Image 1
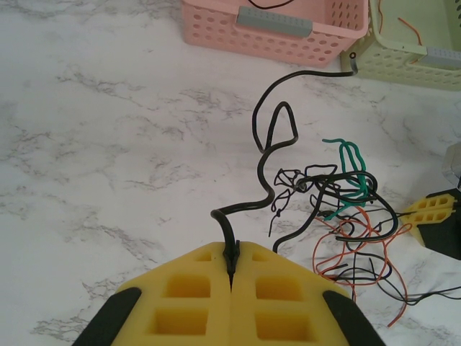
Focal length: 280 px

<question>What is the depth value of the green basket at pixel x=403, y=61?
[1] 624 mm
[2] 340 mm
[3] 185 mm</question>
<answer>2</answer>
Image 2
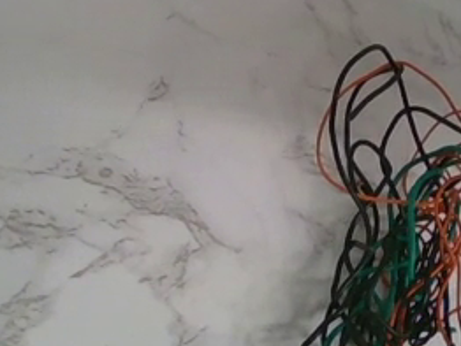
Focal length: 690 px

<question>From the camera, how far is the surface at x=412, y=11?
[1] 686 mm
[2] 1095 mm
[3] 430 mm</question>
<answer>3</answer>
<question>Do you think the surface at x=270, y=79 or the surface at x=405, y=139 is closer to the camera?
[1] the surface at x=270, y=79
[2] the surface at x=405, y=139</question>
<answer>1</answer>
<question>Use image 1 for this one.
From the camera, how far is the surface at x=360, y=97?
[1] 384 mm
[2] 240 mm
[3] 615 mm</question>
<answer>1</answer>
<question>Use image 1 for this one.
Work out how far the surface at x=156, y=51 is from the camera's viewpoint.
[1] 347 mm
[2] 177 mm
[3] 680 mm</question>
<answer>1</answer>
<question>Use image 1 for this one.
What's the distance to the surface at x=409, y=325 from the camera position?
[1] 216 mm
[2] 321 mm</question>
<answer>2</answer>
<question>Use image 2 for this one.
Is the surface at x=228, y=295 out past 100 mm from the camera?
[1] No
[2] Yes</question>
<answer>2</answer>
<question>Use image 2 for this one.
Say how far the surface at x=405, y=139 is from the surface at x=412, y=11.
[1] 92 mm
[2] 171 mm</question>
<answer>1</answer>
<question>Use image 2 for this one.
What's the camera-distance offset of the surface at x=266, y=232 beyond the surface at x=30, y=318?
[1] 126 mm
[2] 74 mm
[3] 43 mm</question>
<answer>2</answer>
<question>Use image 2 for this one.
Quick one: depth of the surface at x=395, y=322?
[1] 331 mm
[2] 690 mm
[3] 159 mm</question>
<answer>1</answer>
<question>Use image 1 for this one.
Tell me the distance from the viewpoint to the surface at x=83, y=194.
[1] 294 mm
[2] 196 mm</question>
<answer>1</answer>
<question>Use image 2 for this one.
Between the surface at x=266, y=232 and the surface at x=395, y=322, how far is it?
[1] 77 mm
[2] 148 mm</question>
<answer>1</answer>
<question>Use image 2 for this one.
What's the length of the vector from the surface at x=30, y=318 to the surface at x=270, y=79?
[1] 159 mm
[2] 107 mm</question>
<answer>1</answer>
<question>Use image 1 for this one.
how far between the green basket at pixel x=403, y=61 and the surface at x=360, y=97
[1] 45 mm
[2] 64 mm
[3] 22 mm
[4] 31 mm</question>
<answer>2</answer>
